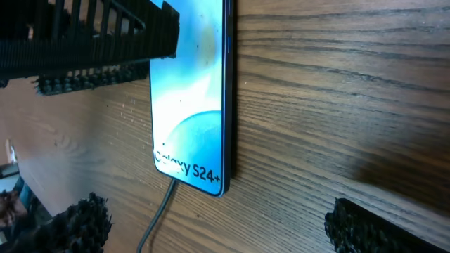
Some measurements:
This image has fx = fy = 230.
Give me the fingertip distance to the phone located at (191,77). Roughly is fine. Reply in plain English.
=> The gap is 88 mm.
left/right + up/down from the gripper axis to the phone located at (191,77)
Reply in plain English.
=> You'd move 21 mm to the left and 38 mm up.
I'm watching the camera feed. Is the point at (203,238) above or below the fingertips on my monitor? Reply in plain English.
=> In the photo, the point at (203,238) is below the fingertips.
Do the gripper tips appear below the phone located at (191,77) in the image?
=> Yes.
